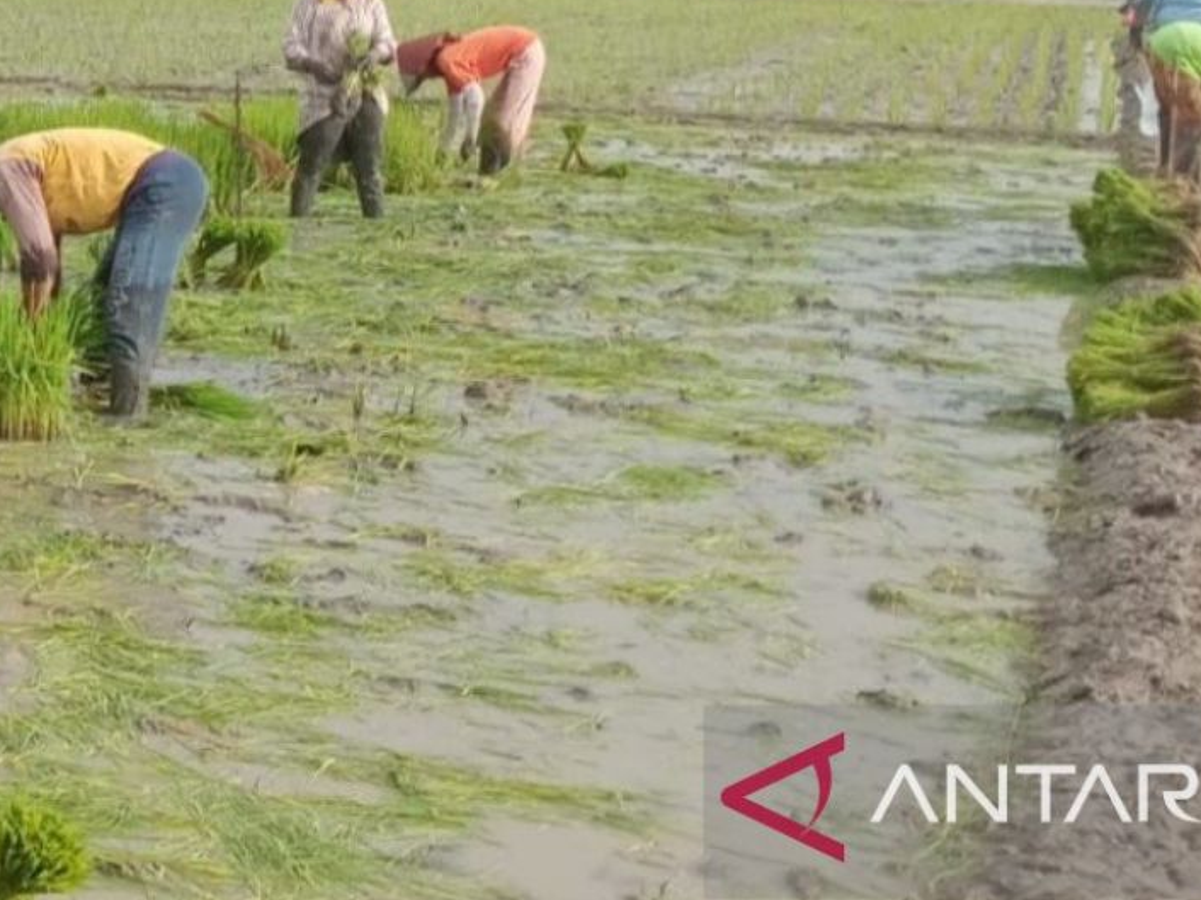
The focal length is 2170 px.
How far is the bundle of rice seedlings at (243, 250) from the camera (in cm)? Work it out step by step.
Edge pixels: (192, 252), (280, 251)
Actual size ≈ 26.4 cm
Size in the image = √((280 - 192)² + (252 - 251)²) = 88 px
Distance = focal length × actual size / size in the image = 2170 × 26.4 / 88 = 651.0 cm
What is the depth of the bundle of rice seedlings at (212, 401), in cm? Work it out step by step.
Edge pixels: (150, 390), (259, 408)
Actual size ≈ 25.7 cm
Size in the image = √((259 - 150)² + (408 - 390)²) = 110 px
Distance = focal length × actual size / size in the image = 2170 × 25.7 / 110 = 507.0 cm
